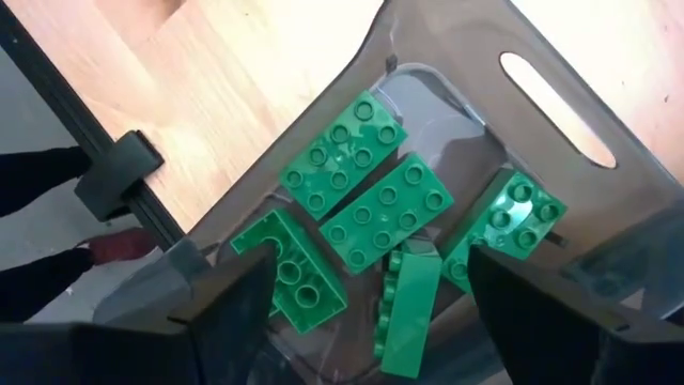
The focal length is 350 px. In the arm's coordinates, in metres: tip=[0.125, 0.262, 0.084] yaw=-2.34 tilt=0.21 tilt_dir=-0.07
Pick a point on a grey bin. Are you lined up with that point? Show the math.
Grey bin: at (556, 91)
Spot straight below the gripper: (383, 206)
Error right in the picture ≈ 0.088 m
Error up in the picture ≈ 0.057 m
Picture right, in the arm's axes = (cos(yaw), sin(yaw)) = (cos(-2.34), sin(-2.34)) = (-0.696, -0.718)
Picture up, in the arm's axes = (-sin(yaw), cos(yaw)) = (0.718, -0.696)
Move = error right * picture right + error up * picture up = 0.088 * (-0.696, -0.718) + 0.057 * (0.718, -0.696) = (-0.020, -0.103) m
Goal = tip + move = (0.125, 0.262) + (-0.020, -0.103) = (0.105, 0.159) m
Length of the move = sqrt((-0.020)^2 + (-0.103)^2) = 0.105 m
Lined up (within 0.02 m)? 0.105 >= 0.02, so no
